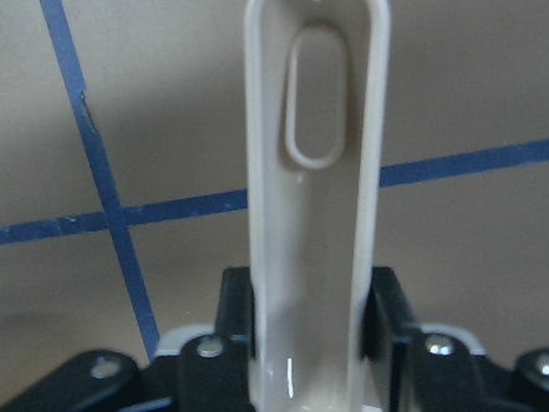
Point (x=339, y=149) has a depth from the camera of 16 centimetres.
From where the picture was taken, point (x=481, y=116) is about 24 centimetres away.
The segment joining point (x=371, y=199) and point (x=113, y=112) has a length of 16 centimetres.
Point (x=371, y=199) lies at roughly 15 centimetres from the camera.
